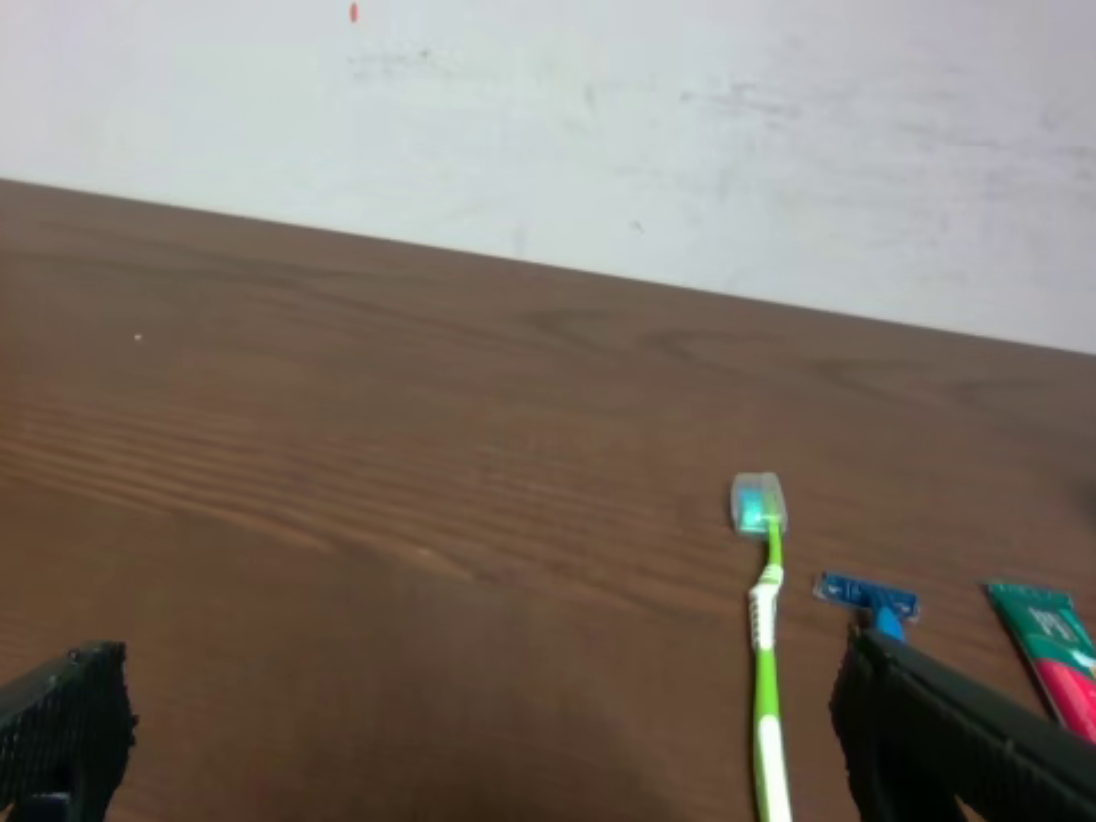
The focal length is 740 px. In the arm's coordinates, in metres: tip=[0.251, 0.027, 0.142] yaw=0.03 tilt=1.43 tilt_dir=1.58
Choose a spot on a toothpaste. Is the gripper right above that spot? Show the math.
Toothpaste: at (1069, 672)
Going straight down, the gripper lands: below the picture
Offset right in the picture ≈ 0.254 m
Offset up in the picture ≈ 0.120 m
Picture right, in the arm's axes = (cos(yaw), sin(yaw)) = (cos(0.03), sin(0.03)) = (1.000, 0.030)
Picture up, in the arm's axes = (-sin(yaw), cos(yaw)) = (-0.030, 1.000)
Move = offset right × picture right + offset up × picture up = 0.254 × (1.000, 0.030) + 0.120 × (-0.030, 1.000) = (0.250, 0.128) m
Goal = tip + move = (0.251, 0.027) + (0.250, 0.128) = (0.501, 0.155) m
Distance to move = √(0.250² + 0.128²) = 0.281 m
Lined up (within 0.02 m)? 0.281 ≥ 0.02, so no
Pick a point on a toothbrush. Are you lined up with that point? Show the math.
Toothbrush: at (766, 629)
Going straight down, the gripper lands: below the picture
Offset right in the picture ≈ 0.140 m
Offset up in the picture ≈ 0.139 m
Picture right, in the arm's axes = (cos(yaw), sin(yaw)) = (cos(0.03), sin(0.03)) = (1.000, 0.030)
Picture up, in the arm's axes = (-sin(yaw), cos(yaw)) = (-0.030, 1.000)
Move = offset right × picture right + offset up × picture up = 0.140 × (1.000, 0.030) + 0.139 × (-0.030, 1.000) = (0.136, 0.143) m
Goal = tip + move = (0.251, 0.027) + (0.136, 0.143) = (0.387, 0.170) m
Distance to move = √(0.136² + 0.143²) = 0.197 m
Lined up (within 0.02 m)? 0.197 ≥ 0.02, so no
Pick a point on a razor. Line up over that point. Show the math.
Razor: at (868, 599)
Going straight down, the gripper lands: below the picture
Offset right in the picture ≈ 0.196 m
Offset up in the picture ≈ 0.162 m
Picture right, in the arm's axes = (cos(yaw), sin(yaw)) = (cos(0.03), sin(0.03)) = (1.000, 0.030)
Picture up, in the arm's axes = (-sin(yaw), cos(yaw)) = (-0.030, 1.000)
Move = offset right × picture right + offset up × picture up = 0.196 × (1.000, 0.030) + 0.162 × (-0.030, 1.000) = (0.191, 0.168) m
Goal = tip + move = (0.251, 0.027) + (0.191, 0.168) = (0.442, 0.195) m
Distance to move = √(0.191² + 0.168²) = 0.254 m
Lined up before moving (within 0.02 m)? 0.254 ≥ 0.02, so no
